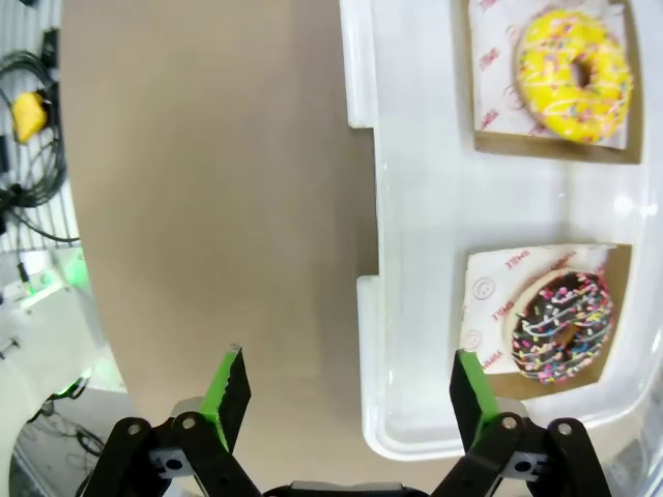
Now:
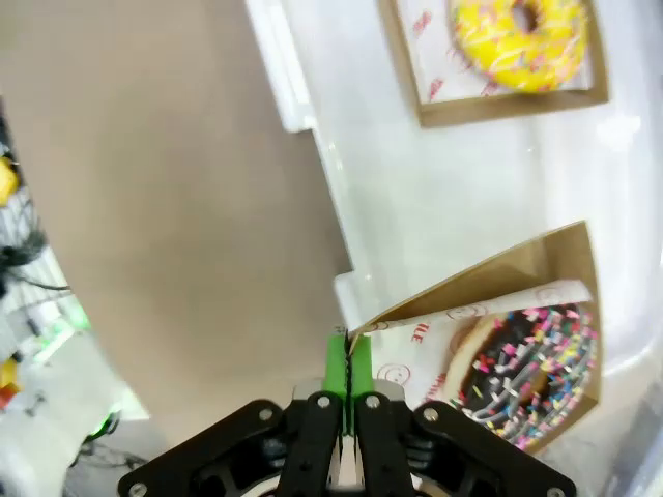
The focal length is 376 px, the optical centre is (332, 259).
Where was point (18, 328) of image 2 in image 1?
[5, 270]
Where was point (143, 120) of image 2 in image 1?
[205, 82]
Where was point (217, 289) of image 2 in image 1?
[234, 266]
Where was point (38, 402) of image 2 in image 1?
[11, 346]
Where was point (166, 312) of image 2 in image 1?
[175, 279]
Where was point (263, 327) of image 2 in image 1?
[271, 315]
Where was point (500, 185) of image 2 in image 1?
[528, 222]
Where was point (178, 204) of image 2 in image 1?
[218, 172]
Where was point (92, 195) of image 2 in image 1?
[131, 143]
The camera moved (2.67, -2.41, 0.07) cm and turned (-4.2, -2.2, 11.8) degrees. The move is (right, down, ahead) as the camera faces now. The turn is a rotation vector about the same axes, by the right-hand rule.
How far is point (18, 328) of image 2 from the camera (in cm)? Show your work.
Same point in image 1: (5, 270)
Lens distortion: too large to triangulate
Depth ≈ 46.8 cm
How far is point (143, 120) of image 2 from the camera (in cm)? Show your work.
Same point in image 1: (205, 82)
Lens distortion: too large to triangulate
Depth ≈ 23.2 cm
